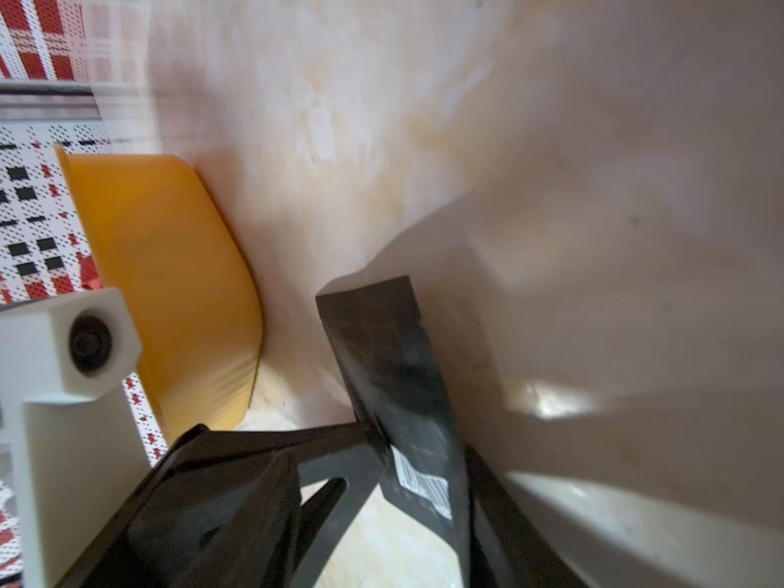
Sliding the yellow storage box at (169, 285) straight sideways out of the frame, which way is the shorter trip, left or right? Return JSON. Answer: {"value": "left"}
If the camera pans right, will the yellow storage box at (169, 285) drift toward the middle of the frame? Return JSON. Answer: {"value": "no"}
